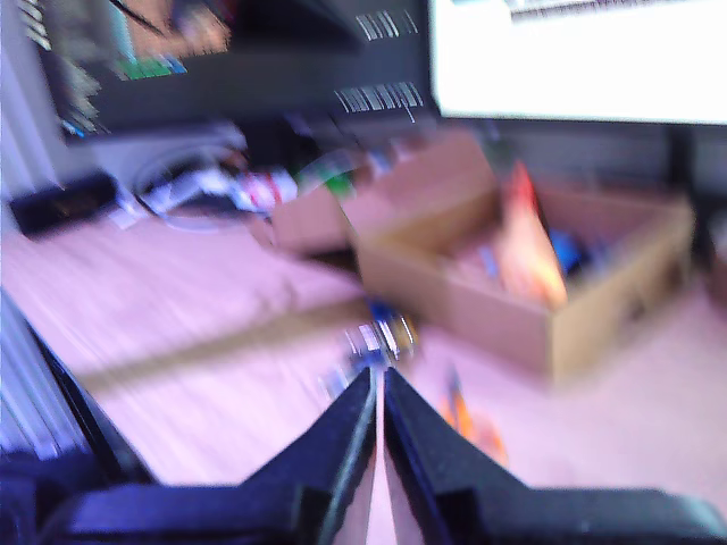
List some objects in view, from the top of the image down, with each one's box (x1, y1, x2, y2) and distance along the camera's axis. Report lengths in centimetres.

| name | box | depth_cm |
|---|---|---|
| computer monitor | [429, 0, 727, 125] | 50.7 |
| computer monitor | [18, 0, 432, 141] | 84.8 |
| cardboard box | [250, 129, 494, 254] | 65.2 |
| cardboard box | [357, 171, 694, 382] | 40.9 |
| blue object | [549, 229, 583, 274] | 51.2 |
| blue object | [479, 246, 499, 278] | 55.3 |
| small metallic blue object | [320, 300, 416, 400] | 42.0 |

